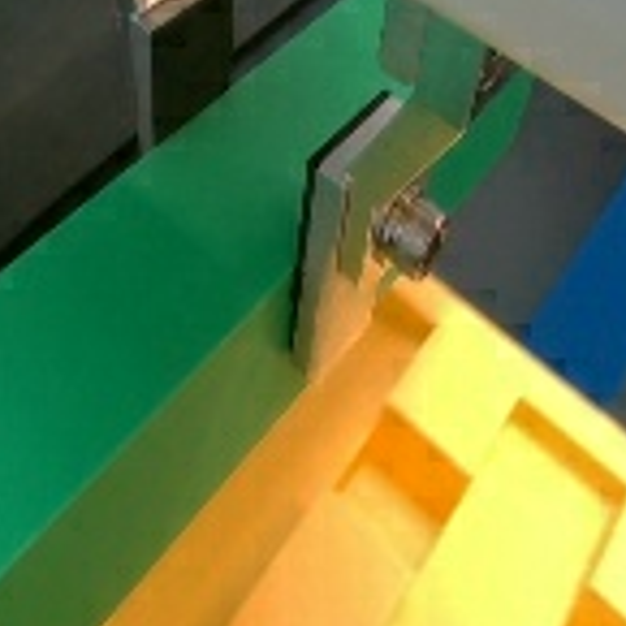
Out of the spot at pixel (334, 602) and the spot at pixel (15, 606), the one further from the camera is the spot at pixel (334, 602).
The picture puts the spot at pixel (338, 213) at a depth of 4 inches.
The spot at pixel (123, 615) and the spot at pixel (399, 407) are 4 inches apart.
